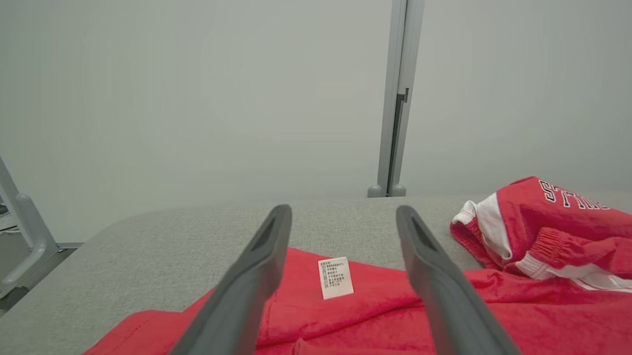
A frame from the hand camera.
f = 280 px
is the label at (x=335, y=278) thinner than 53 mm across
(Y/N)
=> Y
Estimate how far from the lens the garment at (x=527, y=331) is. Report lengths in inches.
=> 7.5 in.
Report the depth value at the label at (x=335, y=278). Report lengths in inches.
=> The label at (x=335, y=278) sits about 9.1 in away.
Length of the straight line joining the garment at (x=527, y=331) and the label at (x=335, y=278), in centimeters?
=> Approximately 14.6 cm.
